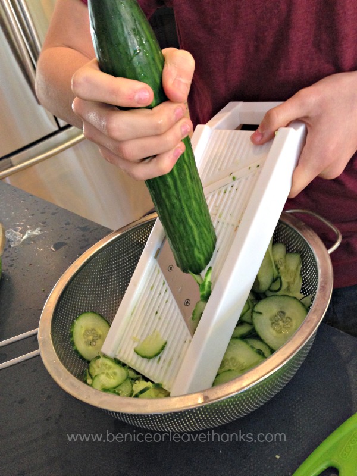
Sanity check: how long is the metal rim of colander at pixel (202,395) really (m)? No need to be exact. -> around 0.23 m
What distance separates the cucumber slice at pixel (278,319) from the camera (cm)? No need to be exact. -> around 58 cm
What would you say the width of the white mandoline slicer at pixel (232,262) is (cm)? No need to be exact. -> around 11 cm
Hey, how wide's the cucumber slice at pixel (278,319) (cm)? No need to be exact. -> around 5 cm
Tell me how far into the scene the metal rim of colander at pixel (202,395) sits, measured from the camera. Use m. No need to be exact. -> around 0.49 m
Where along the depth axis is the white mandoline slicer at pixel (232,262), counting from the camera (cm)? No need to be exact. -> around 57 cm
